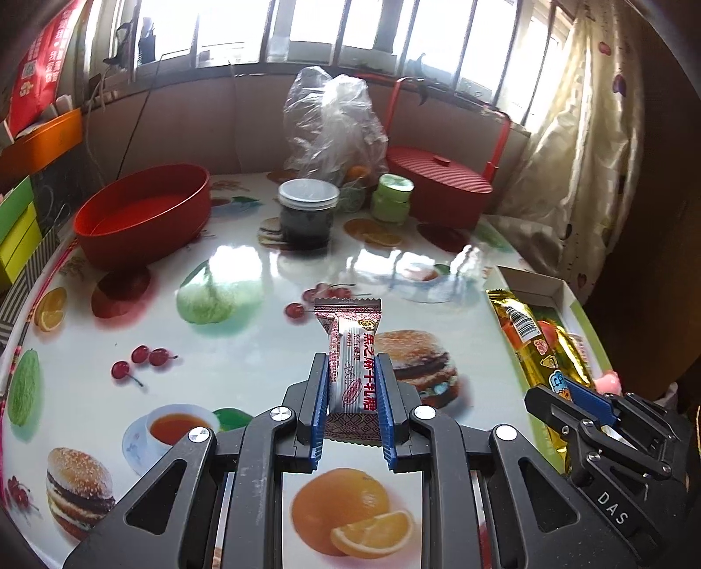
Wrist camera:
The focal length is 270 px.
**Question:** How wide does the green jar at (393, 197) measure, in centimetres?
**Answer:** Around 5.3 centimetres

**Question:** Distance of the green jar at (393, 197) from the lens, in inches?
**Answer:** Around 13.8 inches

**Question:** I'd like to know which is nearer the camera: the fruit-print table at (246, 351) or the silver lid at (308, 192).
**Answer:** The fruit-print table

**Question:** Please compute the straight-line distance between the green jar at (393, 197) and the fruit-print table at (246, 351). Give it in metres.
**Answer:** Around 0.273 metres

